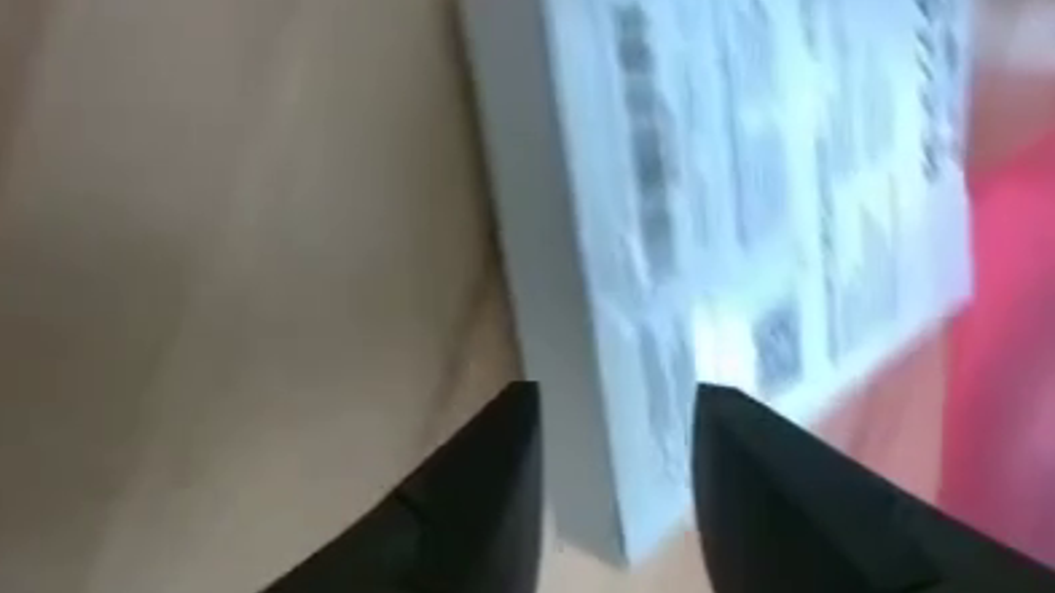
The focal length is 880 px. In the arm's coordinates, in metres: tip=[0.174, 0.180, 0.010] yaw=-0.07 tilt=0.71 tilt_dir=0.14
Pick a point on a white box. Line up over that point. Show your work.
White box: at (720, 68)
Going straight down, the gripper lands at: (602, 419)
Offset right in the image ≈ 0.023 m
Offset up in the image ≈ 0.045 m
Image right, in the arm's axes = (cos(yaw), sin(yaw)) = (cos(-0.07), sin(-0.07)) = (0.998, -0.070)
Image up, in the arm's axes = (-sin(yaw), cos(yaw)) = (0.070, 0.998)
Move = offset right × image right + offset up × image up = 0.023 × (0.998, -0.070) + 0.045 × (0.070, 0.998) = (0.026, 0.043) m
New position = tip + move = (0.174, 0.180) + (0.026, 0.043) = (0.200, 0.223) m
Distance to move = √(0.026² + 0.043²) = 0.050 m
Lined up to begin with (within 0.02 m)? 0.050 ≥ 0.02, so no
